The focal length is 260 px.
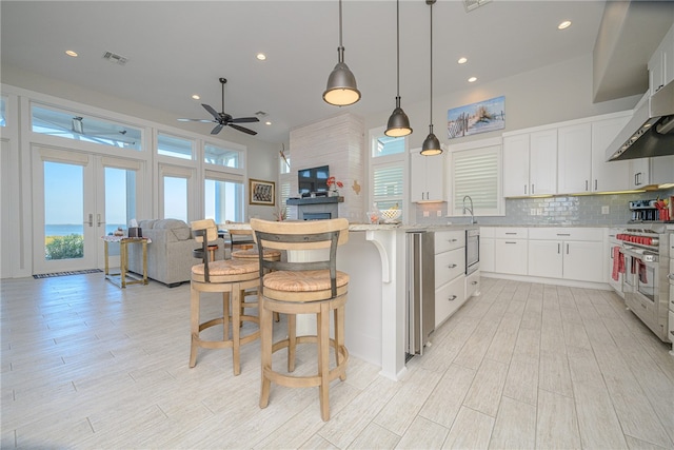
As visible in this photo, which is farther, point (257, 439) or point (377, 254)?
point (377, 254)

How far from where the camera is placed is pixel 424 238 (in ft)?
5.78

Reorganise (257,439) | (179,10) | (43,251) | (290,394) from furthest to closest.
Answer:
(43,251), (179,10), (290,394), (257,439)

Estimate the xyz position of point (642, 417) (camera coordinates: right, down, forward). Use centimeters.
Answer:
(139, 87, 119)

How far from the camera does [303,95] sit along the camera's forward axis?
17.8ft

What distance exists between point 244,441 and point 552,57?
5791 millimetres

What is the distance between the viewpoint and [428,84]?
4918 millimetres

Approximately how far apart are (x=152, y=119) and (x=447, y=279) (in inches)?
273

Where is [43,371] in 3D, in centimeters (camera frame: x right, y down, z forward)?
(-177, 88, 159)

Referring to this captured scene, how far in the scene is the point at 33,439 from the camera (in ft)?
3.54

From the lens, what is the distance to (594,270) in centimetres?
346

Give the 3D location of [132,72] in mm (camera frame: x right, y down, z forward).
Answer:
(-3518, -2623, 4523)

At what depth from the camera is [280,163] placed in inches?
347

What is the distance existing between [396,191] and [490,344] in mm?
4285

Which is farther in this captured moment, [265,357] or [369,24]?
[369,24]

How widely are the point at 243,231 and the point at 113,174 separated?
557 centimetres

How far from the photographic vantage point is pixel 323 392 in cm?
120

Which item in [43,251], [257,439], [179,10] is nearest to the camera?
[257,439]

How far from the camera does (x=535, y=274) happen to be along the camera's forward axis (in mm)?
3848

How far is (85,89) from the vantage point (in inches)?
199

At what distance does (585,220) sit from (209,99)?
712cm

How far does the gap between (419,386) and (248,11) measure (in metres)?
4.22

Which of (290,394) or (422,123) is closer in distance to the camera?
(290,394)
